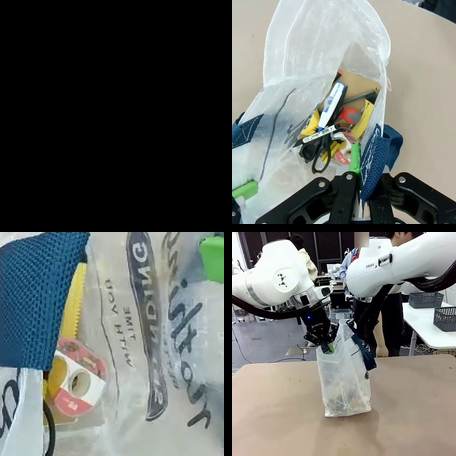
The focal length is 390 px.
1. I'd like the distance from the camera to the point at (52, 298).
Roughly 4.3 in from the viewpoint.
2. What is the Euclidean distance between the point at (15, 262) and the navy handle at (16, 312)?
That's roughly 0.6 in.
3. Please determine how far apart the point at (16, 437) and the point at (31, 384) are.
It comes to 0.7 in.
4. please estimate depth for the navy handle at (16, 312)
I'd estimate 4.4 in.
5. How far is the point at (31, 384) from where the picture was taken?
It's roughly 4.5 in from the lens.
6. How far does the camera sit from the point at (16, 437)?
The camera is 4.7 in from the point at (16, 437).
